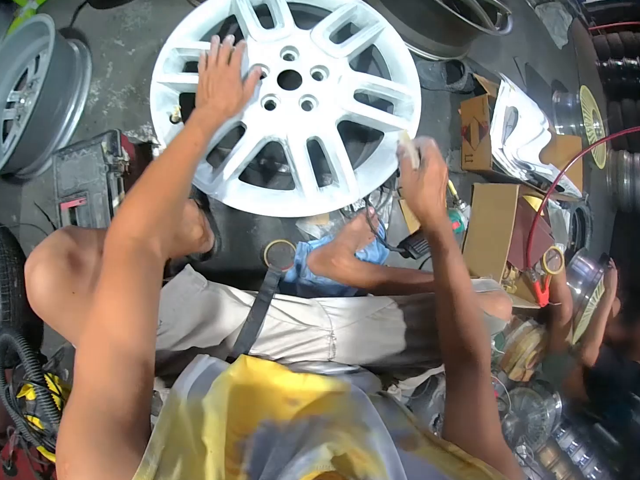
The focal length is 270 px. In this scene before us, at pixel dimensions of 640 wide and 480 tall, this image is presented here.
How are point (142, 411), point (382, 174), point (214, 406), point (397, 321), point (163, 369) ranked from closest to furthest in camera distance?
1. point (142, 411)
2. point (214, 406)
3. point (163, 369)
4. point (397, 321)
5. point (382, 174)

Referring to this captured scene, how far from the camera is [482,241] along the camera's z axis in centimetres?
70.9

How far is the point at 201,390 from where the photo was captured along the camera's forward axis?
229mm

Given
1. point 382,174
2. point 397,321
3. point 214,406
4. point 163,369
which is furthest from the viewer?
point 382,174

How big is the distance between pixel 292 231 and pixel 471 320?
1.613 feet

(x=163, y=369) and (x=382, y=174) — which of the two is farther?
(x=382, y=174)

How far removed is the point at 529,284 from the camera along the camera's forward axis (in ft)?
2.617

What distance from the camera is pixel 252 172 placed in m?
0.653

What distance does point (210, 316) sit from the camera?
0.331 metres

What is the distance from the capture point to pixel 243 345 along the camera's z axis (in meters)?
0.324

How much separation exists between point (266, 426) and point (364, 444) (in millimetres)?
105

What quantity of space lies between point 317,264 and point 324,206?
0.749ft

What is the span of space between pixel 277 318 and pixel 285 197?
0.206 metres

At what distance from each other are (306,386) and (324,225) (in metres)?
0.473

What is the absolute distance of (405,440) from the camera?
0.812 ft

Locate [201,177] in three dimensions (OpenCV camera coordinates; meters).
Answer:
(-0.204, -0.110, 0.424)

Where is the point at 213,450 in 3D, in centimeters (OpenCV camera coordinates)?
(-8.1, 16.8, 15.1)

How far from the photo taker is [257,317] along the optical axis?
0.360 metres

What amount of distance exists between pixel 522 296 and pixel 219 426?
109.3 centimetres

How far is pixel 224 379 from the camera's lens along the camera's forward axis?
247 millimetres

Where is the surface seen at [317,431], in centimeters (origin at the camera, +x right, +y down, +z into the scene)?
(0.0, 16.7, 19.1)

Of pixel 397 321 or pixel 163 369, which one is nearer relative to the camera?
pixel 163 369
